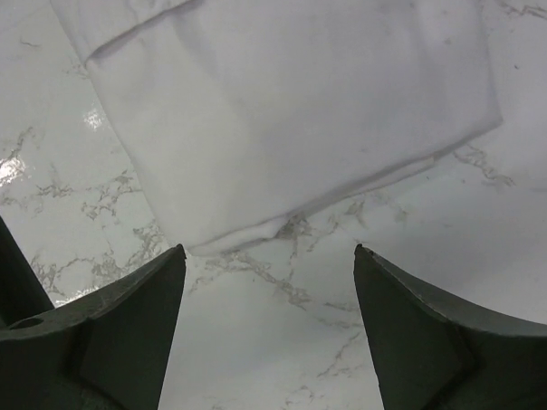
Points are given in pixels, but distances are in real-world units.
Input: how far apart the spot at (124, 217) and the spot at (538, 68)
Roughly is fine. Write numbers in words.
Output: twenty-six centimetres
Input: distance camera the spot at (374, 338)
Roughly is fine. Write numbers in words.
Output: twelve centimetres
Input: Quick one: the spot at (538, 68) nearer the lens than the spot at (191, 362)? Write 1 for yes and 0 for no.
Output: 1
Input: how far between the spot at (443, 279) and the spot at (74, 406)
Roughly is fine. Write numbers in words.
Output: twenty-one centimetres
